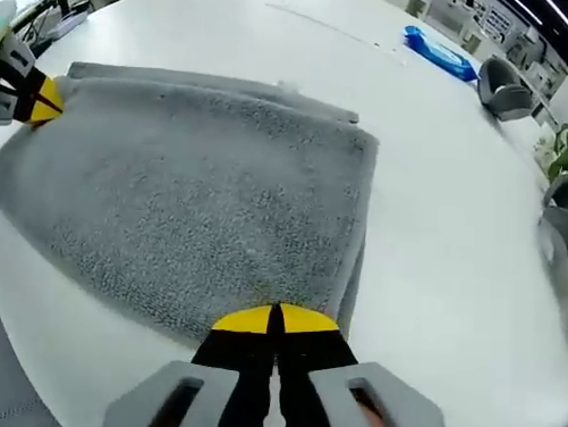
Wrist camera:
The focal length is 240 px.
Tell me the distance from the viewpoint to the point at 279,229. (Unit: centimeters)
~13.1 cm
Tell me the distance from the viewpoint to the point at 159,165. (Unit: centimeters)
~13.6 cm
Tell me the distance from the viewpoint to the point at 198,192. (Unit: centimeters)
~13.3 cm
